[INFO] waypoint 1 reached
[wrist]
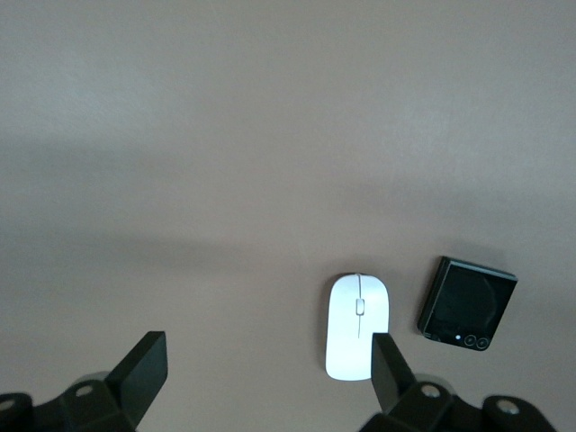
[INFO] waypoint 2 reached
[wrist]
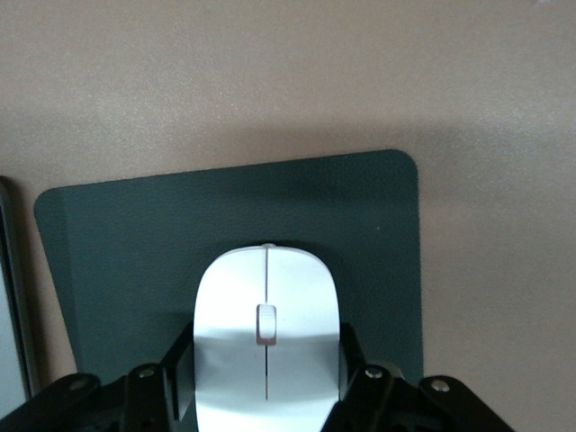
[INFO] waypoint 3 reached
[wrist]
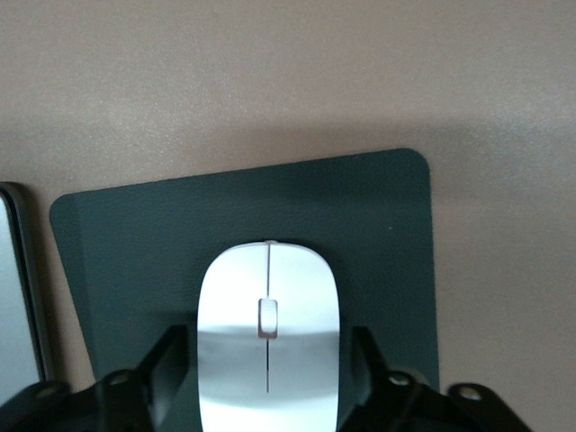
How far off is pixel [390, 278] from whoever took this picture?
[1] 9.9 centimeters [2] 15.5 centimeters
2
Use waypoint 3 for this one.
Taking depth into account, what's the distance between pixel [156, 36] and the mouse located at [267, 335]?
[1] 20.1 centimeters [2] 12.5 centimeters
2
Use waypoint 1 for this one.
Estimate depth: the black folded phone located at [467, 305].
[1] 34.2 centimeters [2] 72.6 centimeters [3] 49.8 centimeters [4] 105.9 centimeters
1
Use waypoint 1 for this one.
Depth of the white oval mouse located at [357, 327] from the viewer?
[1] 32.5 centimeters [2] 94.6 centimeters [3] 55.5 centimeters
1
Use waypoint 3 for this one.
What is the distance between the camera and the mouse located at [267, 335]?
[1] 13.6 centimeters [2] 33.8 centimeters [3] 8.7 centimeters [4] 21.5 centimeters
1
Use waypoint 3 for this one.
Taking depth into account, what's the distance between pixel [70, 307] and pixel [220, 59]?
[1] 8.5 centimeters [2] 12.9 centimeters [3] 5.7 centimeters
2
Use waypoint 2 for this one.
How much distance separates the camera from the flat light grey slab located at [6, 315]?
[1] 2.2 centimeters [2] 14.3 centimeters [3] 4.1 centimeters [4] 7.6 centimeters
2
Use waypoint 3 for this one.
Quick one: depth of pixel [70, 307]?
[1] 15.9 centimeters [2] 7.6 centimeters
1
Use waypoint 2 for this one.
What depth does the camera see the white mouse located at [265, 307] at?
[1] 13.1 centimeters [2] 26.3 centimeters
1
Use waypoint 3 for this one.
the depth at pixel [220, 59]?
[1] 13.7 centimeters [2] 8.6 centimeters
1
